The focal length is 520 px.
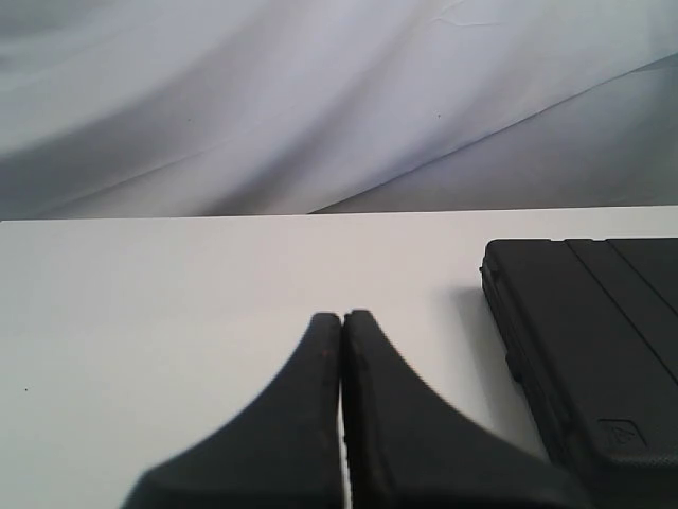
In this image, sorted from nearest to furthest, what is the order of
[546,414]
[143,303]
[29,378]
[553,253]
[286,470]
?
[286,470] < [546,414] < [29,378] < [553,253] < [143,303]

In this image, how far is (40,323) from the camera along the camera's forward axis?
0.50 m

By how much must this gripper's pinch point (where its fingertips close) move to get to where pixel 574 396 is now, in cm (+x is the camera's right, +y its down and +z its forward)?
(14.3, 6.8, 20.0)

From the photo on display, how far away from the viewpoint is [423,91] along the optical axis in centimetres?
90.9

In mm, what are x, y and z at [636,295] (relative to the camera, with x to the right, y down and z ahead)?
(237, 51, 417)

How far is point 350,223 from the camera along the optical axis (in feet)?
2.23

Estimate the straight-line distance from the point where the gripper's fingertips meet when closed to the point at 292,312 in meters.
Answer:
0.39

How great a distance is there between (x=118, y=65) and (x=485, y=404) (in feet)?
2.65

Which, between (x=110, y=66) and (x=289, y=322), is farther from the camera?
(x=110, y=66)

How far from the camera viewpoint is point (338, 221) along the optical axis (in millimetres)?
688

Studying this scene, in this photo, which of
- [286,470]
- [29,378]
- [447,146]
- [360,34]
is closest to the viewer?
[286,470]

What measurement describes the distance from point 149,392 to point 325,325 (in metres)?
0.35

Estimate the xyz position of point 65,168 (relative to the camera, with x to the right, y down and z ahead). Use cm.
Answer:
(-49.2, -11.4, 95.3)

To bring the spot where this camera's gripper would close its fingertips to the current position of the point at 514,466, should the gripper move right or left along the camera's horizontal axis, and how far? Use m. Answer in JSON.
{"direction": "right", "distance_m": 0.018}

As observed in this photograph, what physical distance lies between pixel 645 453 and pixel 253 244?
454 mm

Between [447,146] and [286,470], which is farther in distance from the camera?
[447,146]

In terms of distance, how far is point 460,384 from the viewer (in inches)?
16.05

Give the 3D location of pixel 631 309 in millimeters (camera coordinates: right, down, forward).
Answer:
(223, 59, 399)

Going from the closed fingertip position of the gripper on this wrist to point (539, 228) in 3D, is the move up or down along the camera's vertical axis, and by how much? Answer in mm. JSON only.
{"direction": "up", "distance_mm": 35}

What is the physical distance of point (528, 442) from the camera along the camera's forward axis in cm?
35.6

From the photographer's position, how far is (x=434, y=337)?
0.46 m

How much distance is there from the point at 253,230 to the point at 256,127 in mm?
318

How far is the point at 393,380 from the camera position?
85mm

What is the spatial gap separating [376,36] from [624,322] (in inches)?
25.48

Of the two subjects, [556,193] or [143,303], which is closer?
[143,303]

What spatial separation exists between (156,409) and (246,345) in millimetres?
92

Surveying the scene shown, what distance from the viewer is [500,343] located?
0.45 m
